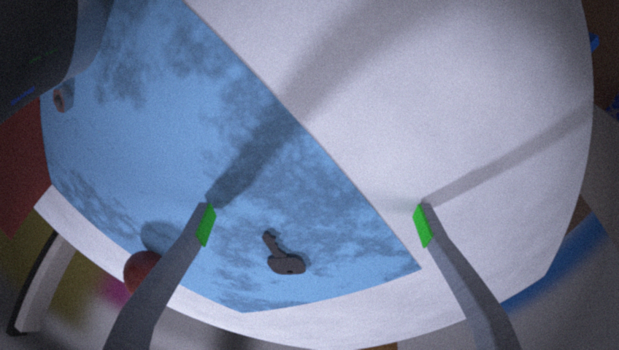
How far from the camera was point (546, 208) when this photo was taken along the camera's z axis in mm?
99

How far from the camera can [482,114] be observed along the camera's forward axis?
0.065m

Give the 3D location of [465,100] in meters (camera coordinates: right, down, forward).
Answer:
(0.056, -0.027, 0.063)

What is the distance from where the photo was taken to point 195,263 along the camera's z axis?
14.3cm

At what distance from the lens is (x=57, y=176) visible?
3.79 inches

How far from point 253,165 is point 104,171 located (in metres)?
0.096

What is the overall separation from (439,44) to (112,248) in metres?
0.286

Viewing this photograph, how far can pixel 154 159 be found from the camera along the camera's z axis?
3.28 inches

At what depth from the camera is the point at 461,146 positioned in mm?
75

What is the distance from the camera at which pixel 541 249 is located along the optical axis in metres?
0.143

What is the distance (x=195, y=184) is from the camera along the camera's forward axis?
0.301 feet

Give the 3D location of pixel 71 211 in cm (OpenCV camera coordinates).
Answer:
(-23.3, 3.6, 12.6)

